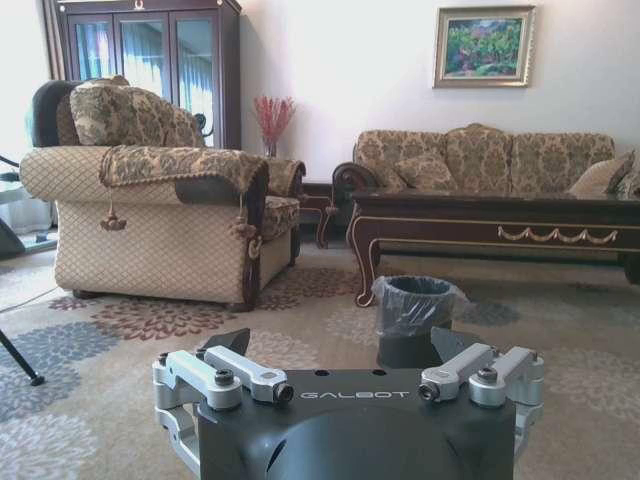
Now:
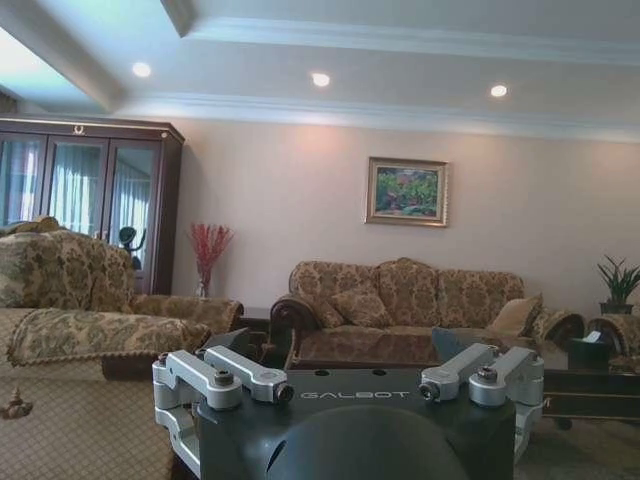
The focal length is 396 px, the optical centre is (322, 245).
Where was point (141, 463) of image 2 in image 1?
[217, 274]
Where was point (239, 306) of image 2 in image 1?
[300, 164]
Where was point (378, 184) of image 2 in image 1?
[449, 41]
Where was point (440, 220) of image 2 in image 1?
[520, 79]
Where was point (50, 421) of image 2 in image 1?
[143, 241]
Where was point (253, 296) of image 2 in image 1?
[318, 170]
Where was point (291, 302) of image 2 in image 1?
[353, 166]
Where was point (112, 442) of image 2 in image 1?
[192, 258]
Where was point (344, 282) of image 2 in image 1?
[409, 150]
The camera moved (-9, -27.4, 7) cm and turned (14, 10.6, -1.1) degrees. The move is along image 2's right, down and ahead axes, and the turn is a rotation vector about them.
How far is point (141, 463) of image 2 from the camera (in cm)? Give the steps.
In image 1: (217, 274)
Lens distortion: small
Without the rotation = (217, 274) rotated by (-14, -10.6, 1.1) degrees = (124, 378)
Shift in y = 378 − 463 = -85 px
Pixels from centre = 378 − 245 = 133 px
Depth = (focal length × move down − pixels from centre × move ahead) ÷ shift = (396 × (-27.4) − 133 × 7) ÷ (-85) = (-10850.4 − 931) ÷ (-85) = -11781.4 ÷ (-85) = 138.6 cm
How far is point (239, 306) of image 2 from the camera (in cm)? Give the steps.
In image 1: (300, 164)
Lens distortion: small
Without the rotation = (300, 164) rotated by (-14, -10.6, 1.1) degrees = (226, 260)
Shift in y = 260 − 306 = -46 px
Pixels from centre = 260 − 245 = 15 px
Depth = (focal length × move down − pixels from centre × move ahead) ÷ shift = (396 × (-27.4) − 15 × 7) ÷ (-46) = (-10850.4 − 105) ÷ (-46) = -10955.4 ÷ (-46) = 238.2 cm
